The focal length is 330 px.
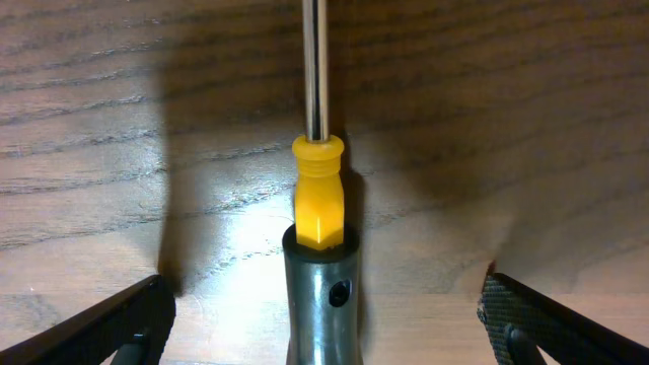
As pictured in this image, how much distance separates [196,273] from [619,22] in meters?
0.114

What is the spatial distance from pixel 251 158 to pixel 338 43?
0.105ft

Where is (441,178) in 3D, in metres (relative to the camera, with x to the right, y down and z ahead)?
(0.029, -0.001, 0.079)

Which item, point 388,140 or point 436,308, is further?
point 436,308

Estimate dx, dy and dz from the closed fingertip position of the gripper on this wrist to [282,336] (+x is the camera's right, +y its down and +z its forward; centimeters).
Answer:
(-1.3, 1.6, 1.2)

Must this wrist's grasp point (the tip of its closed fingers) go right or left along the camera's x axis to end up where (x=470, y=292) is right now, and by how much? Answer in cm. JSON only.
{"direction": "right", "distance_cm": 4.4}

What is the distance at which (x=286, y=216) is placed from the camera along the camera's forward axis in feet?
0.278

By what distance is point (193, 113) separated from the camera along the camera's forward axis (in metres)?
0.072

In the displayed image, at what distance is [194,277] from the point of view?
9.5cm

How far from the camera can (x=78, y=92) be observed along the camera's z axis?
0.231ft

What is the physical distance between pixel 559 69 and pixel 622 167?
0.032 meters

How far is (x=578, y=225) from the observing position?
8.5 centimetres

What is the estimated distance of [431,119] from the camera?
0.237ft

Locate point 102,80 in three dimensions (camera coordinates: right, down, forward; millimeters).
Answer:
(-46, -21, 69)

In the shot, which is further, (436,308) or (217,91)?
(436,308)

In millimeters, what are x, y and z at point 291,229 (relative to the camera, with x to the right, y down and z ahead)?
(-7, 11, 78)

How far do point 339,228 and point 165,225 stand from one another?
0.047 metres

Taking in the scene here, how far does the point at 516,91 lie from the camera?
0.069 meters

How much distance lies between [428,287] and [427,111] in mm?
53

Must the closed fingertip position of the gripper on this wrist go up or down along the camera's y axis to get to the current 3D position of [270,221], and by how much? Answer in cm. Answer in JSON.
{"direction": "up", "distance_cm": 2.4}

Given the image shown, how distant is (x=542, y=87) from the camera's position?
0.225 feet

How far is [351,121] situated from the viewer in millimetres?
73

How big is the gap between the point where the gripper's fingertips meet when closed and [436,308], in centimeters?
3.6

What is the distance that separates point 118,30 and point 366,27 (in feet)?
0.161
